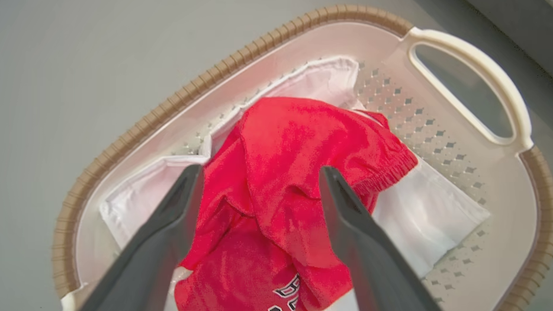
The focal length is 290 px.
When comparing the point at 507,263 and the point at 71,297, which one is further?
the point at 507,263

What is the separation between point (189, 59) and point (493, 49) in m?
0.433

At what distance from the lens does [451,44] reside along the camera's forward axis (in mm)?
211

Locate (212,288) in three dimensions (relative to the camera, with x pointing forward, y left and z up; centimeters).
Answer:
(19.9, 4.6, -9.6)

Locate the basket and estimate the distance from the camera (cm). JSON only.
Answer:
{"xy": [205, 81], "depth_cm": 22.2}

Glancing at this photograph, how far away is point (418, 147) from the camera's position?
0.911ft

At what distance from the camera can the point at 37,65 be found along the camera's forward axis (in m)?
0.361

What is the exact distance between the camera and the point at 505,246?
19.9 centimetres

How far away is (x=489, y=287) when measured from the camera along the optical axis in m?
0.185

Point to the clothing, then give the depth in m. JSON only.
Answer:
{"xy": [288, 191], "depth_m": 0.208}

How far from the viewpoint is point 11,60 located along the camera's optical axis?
35.9 centimetres

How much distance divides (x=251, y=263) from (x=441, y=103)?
0.646 feet

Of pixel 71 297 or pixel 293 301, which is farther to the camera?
pixel 293 301

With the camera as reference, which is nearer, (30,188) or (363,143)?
(363,143)

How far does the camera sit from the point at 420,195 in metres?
0.276

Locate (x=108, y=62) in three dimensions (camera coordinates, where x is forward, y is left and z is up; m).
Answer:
(0.373, 0.223, 0.124)

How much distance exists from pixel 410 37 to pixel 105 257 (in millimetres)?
284

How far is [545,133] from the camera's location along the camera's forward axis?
0.409 metres

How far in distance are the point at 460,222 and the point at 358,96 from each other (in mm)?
145
